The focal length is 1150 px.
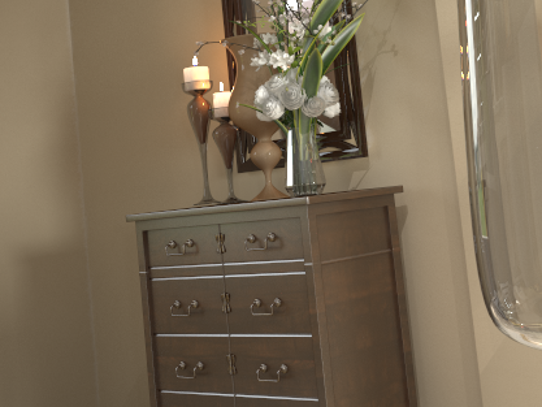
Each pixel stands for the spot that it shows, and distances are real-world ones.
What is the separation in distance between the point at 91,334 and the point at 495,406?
198 centimetres

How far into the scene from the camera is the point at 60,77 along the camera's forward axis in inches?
187

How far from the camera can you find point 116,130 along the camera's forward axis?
4615 millimetres

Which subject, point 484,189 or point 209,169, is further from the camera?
point 209,169

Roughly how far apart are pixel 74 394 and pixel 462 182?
6.75 feet

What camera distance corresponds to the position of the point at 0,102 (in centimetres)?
456

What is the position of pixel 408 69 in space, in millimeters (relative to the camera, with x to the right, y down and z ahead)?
(426, -411, 3539)

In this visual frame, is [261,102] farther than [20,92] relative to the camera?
No

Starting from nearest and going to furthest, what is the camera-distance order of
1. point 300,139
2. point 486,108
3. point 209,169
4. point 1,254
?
point 486,108 → point 300,139 → point 209,169 → point 1,254

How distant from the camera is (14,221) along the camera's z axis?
15.0ft

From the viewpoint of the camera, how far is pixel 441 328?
3.54 meters

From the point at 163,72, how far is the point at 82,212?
751 mm

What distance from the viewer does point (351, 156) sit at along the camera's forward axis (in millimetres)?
3691

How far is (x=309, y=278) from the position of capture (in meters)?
3.28

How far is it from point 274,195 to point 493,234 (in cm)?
291

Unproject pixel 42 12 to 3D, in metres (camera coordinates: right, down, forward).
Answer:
(-0.93, -0.78, 4.70)

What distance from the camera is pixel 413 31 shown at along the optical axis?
11.5ft

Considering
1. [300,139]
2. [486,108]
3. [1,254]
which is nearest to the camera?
[486,108]

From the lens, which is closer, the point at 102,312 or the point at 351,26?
the point at 351,26

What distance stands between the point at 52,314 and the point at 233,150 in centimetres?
125

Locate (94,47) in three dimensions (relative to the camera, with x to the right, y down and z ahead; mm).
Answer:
(-713, -630, 4681)

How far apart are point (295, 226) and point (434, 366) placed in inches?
25.6

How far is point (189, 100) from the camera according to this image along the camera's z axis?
4.29 meters
